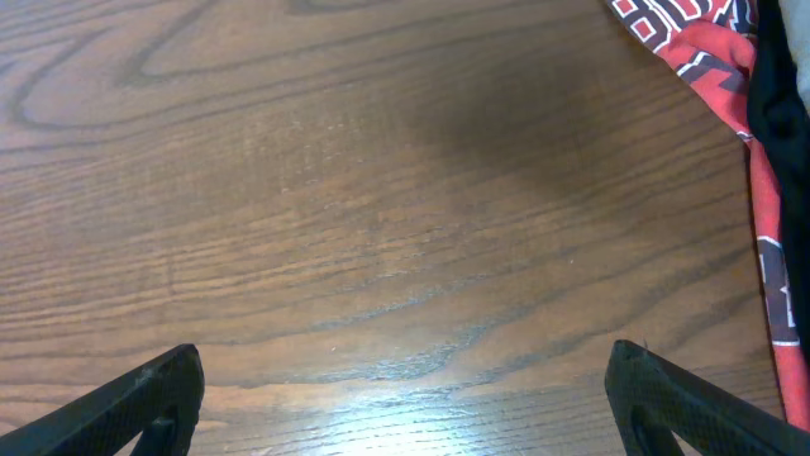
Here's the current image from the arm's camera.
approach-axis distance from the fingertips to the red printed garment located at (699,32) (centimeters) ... 15
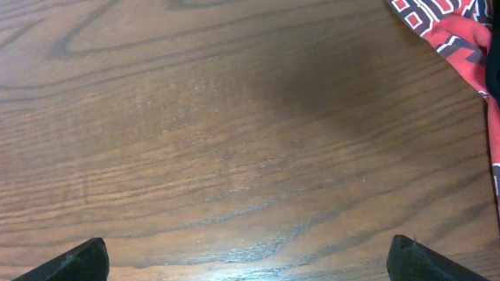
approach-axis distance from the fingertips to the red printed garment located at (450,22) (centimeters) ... 15
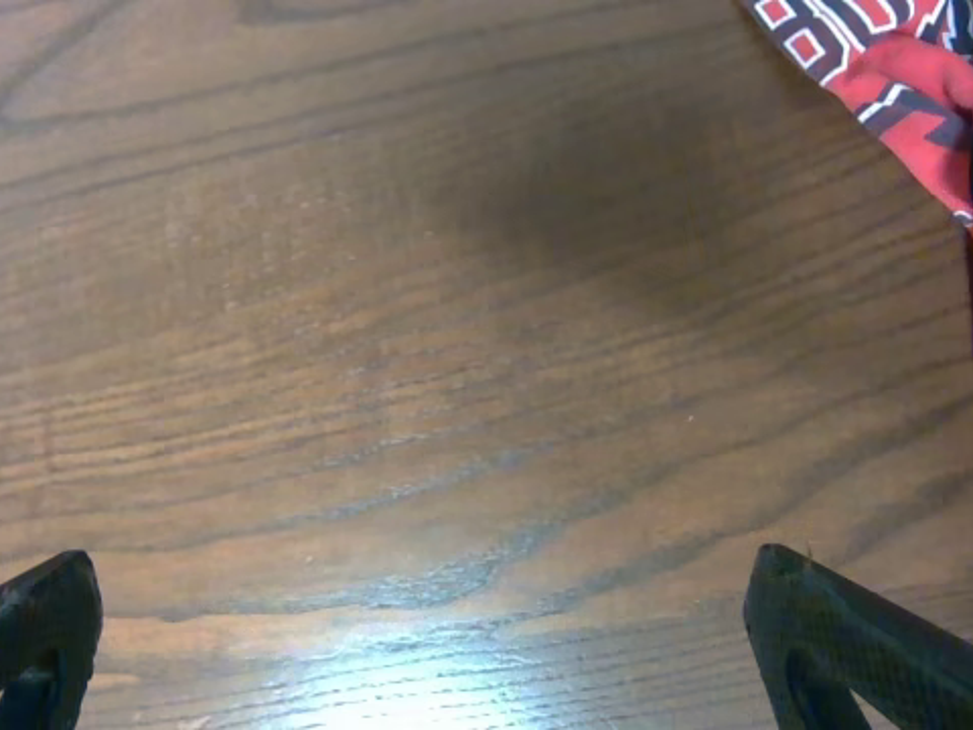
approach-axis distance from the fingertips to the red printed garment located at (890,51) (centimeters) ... 15
